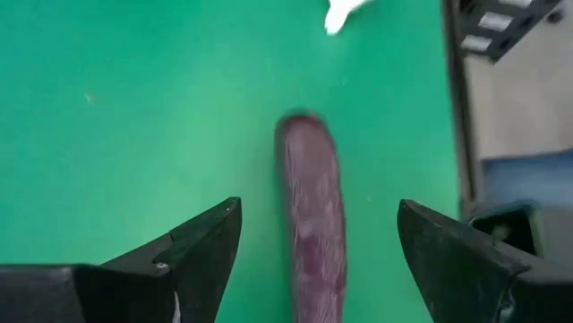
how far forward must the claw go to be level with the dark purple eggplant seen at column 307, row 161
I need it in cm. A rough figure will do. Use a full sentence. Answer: Along the tool axis, the dark purple eggplant seen at column 307, row 161 sits beyond the tool tip by 6 centimeters.
